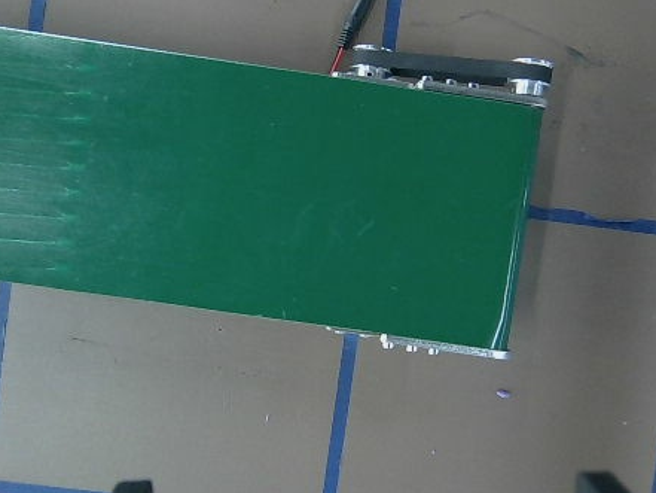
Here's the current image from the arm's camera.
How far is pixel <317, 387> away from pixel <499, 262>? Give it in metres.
0.158
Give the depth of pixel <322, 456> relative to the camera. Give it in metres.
0.492
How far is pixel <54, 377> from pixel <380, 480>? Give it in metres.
0.241
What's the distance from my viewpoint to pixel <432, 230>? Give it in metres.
0.418
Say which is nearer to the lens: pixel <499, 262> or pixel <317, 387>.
pixel <499, 262>
